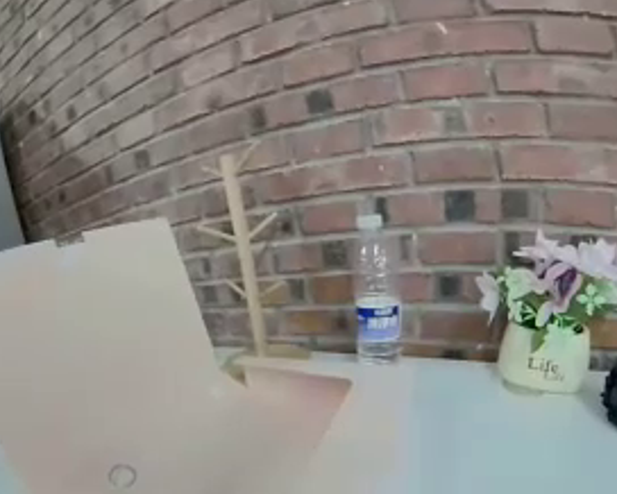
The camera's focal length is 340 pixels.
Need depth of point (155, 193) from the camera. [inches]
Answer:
Approx. 26.4 inches.
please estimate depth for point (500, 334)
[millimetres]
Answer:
Approx. 503 millimetres.
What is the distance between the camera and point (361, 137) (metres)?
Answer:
Approx. 0.538 metres.
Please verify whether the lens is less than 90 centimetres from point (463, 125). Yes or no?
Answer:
Yes.
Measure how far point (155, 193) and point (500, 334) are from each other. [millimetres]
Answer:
Approx. 668 millimetres.
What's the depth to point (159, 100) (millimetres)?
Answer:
Approx. 634 millimetres.
